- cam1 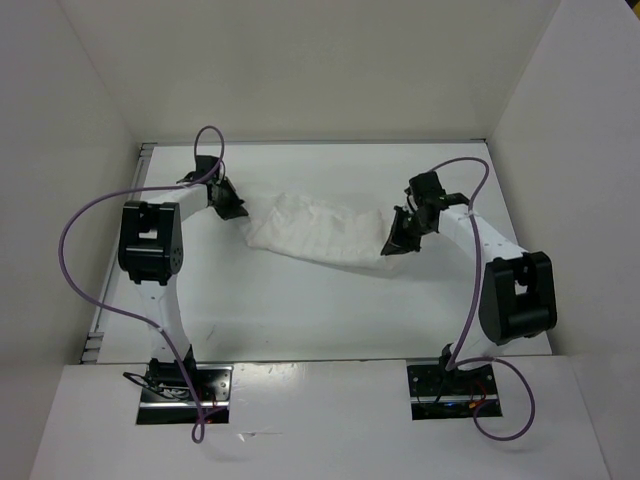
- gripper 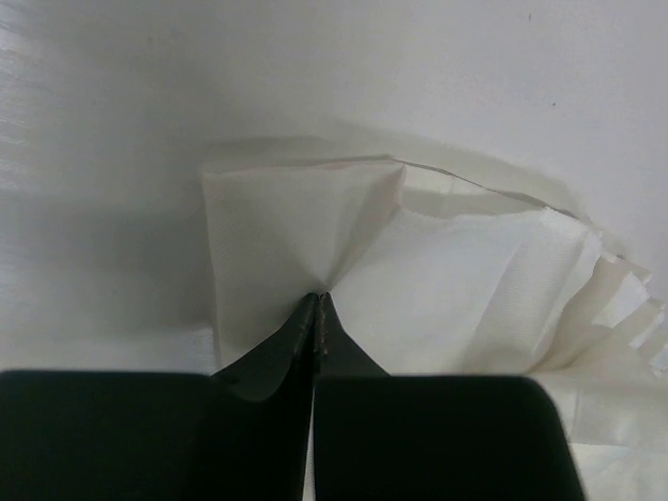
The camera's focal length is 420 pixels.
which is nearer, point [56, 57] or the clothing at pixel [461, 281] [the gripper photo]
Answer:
point [56, 57]
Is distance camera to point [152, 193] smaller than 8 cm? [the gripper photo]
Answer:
no
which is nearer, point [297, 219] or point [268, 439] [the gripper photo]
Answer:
point [268, 439]
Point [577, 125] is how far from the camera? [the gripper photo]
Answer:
17.3 cm
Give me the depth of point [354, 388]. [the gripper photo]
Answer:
3.4 cm
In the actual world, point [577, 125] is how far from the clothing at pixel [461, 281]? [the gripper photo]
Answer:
8.0 cm
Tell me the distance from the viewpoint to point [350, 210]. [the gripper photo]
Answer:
14.1 cm
